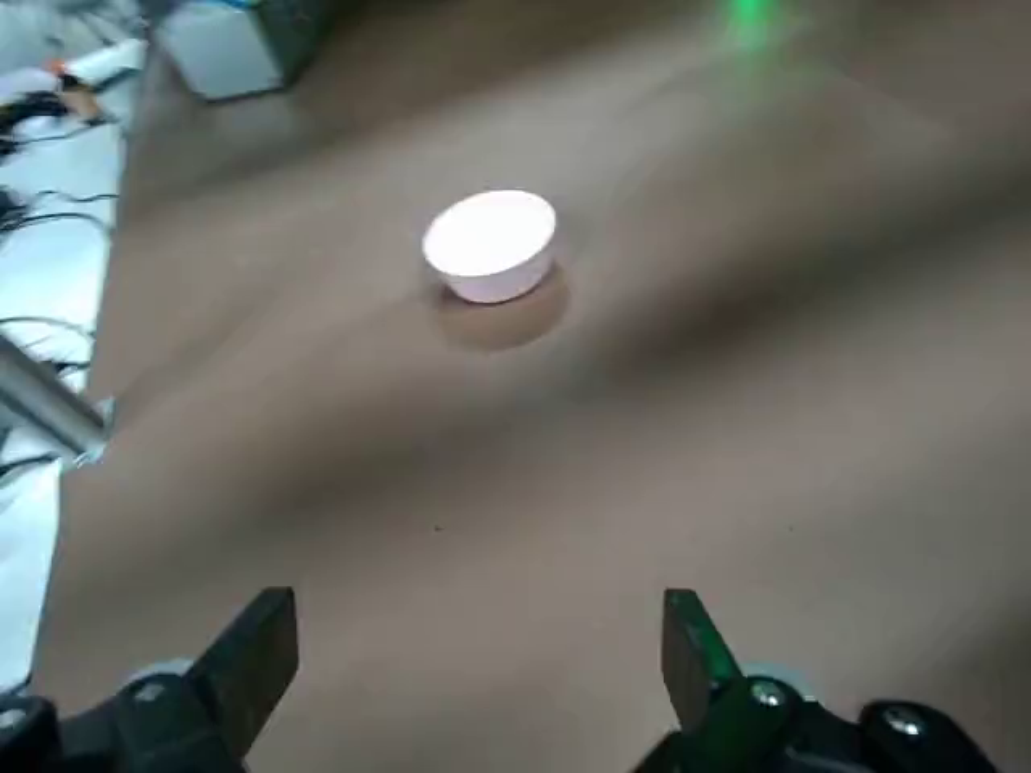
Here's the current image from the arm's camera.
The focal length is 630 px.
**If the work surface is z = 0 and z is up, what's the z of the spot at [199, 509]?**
About 0 mm

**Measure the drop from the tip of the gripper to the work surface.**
About 230 mm

